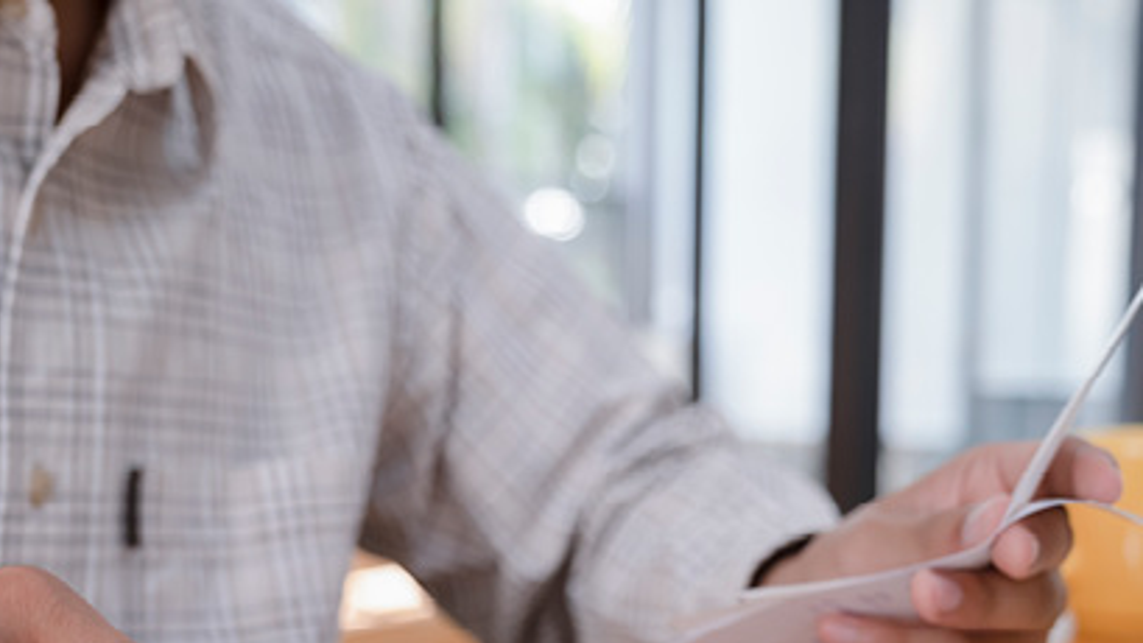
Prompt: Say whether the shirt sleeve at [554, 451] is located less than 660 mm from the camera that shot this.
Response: Nope.

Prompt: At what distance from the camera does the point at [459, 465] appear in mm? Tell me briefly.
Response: The point at [459, 465] appears at a camera distance of 1142 mm.

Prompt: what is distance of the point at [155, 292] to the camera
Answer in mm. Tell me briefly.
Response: The point at [155, 292] lies at roughly 954 mm from the camera.

